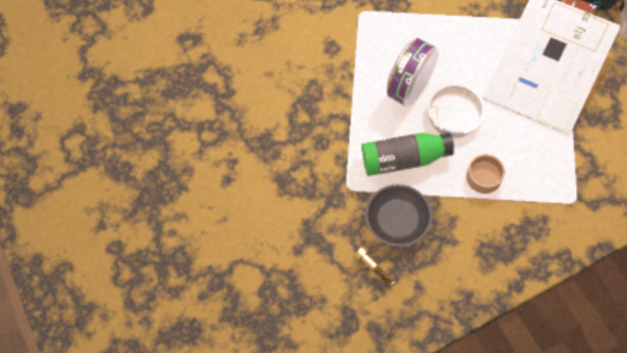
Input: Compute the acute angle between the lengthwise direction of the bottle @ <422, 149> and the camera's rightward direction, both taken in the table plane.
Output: 10°
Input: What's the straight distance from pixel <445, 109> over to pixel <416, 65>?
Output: 3.6 inches
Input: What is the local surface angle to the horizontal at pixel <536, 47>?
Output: 16°
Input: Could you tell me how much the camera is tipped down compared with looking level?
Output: 65°
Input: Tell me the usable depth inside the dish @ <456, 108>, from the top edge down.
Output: 0.6 inches
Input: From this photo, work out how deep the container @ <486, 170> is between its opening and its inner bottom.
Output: 0.7 inches
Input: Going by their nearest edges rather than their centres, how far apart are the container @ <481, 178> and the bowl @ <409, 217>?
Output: 2.4 inches
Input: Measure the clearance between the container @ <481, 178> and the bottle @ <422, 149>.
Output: 0.9 inches
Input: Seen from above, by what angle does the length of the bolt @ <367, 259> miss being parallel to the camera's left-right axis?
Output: 46°
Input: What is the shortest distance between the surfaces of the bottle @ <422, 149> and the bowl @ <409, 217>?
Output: 0.7 inches
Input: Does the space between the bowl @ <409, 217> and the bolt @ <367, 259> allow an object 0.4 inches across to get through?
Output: yes
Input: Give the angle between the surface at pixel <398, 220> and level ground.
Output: 0°
